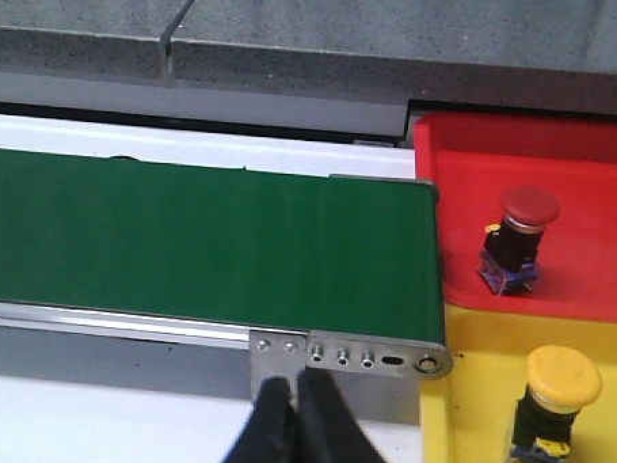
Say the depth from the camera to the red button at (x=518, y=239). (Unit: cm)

45.7 cm

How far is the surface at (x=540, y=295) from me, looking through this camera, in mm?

492 mm

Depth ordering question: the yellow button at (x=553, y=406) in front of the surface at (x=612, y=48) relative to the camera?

yes

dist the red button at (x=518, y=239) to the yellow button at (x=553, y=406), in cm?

14.3 cm

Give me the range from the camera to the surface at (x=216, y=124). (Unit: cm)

65.7 cm

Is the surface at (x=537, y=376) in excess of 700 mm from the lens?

no

